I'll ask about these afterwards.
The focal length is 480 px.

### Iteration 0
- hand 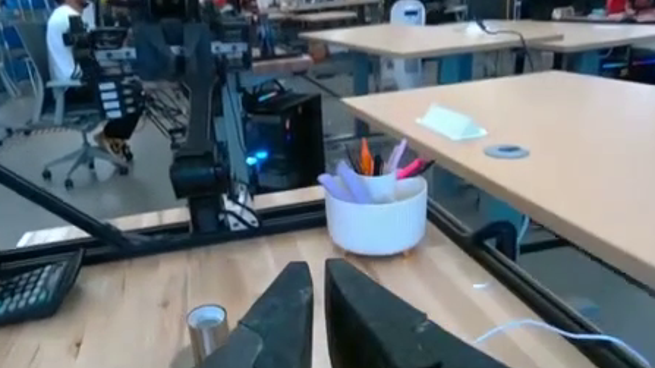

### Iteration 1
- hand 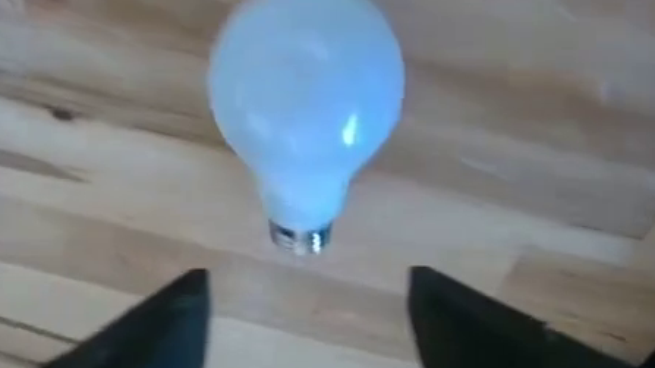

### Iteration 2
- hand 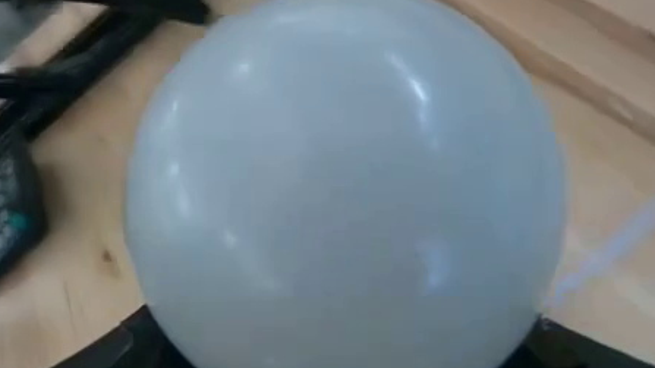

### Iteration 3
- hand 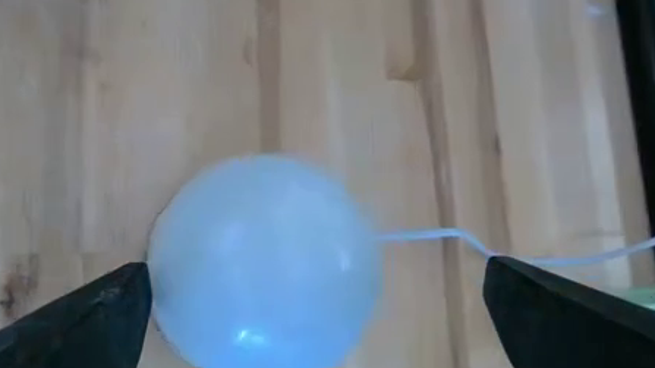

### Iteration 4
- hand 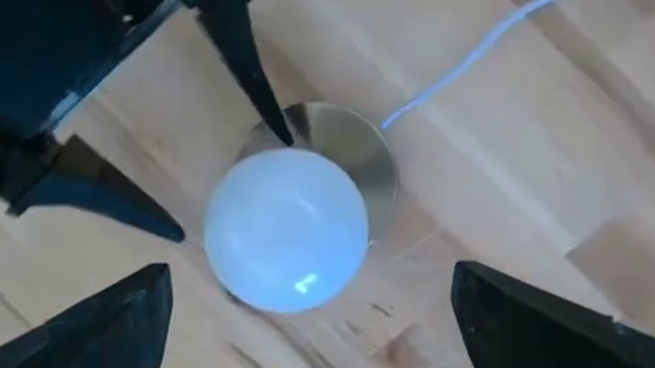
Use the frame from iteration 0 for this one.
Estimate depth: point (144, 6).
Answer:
around 537 mm
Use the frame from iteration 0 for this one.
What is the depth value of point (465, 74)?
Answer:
around 2340 mm
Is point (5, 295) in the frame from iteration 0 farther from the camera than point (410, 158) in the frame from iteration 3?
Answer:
yes
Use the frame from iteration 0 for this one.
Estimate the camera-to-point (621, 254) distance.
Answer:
around 568 mm
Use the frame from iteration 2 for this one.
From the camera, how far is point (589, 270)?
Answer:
around 273 mm
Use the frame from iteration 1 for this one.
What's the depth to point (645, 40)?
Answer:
around 173 mm
